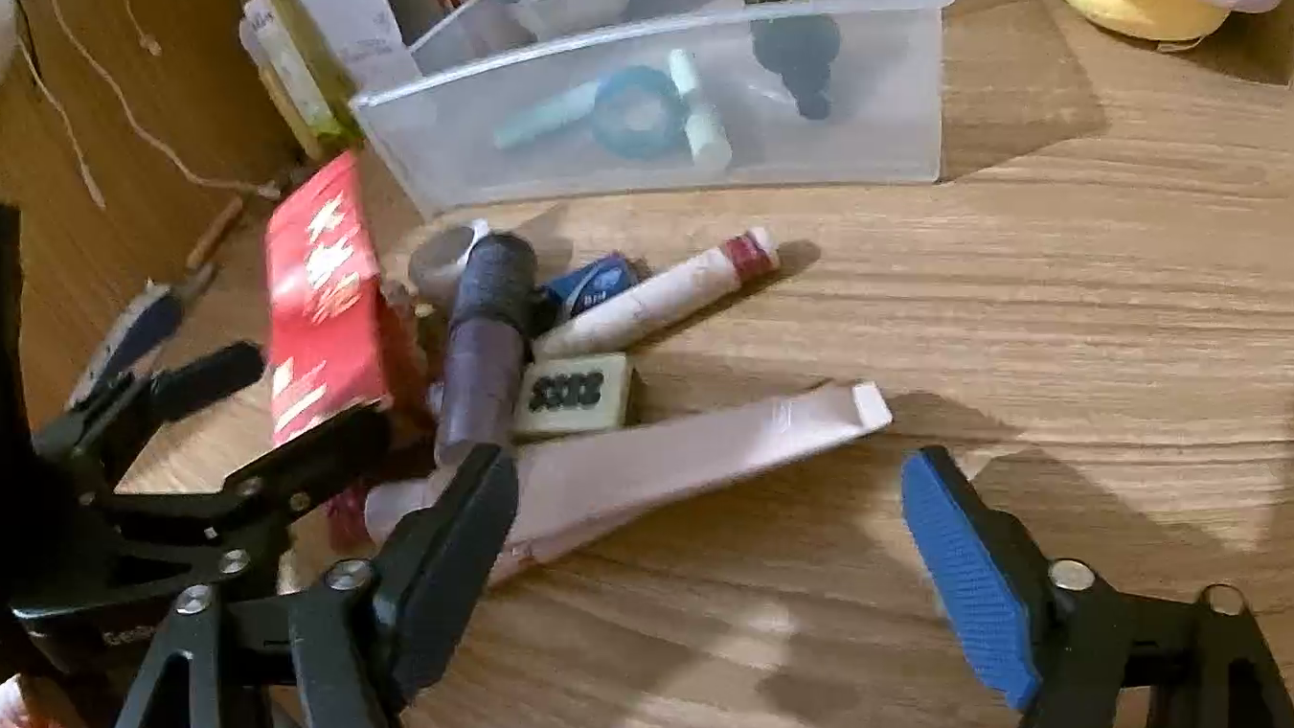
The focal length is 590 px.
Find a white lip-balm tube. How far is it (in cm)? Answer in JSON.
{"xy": [670, 295], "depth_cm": 18.4}
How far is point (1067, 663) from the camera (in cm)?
5.2
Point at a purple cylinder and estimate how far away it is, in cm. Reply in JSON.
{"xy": [484, 338], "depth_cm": 16.6}
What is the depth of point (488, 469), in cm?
9.6
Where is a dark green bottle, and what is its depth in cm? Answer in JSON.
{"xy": [790, 27], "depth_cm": 17.0}
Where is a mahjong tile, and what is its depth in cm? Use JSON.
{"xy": [575, 400], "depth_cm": 15.9}
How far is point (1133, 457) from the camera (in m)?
0.119
